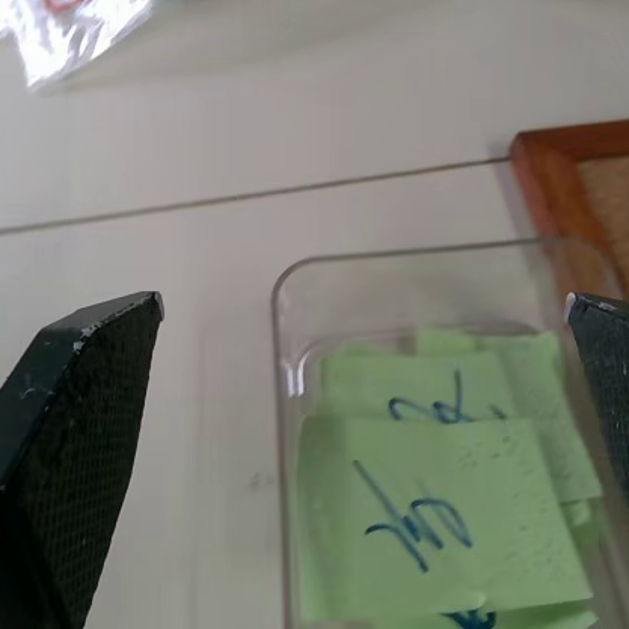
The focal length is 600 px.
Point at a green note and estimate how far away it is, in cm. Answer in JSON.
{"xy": [468, 484], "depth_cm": 17.8}
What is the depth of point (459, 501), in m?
0.175
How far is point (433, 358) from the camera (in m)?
0.205
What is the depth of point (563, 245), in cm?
23.5
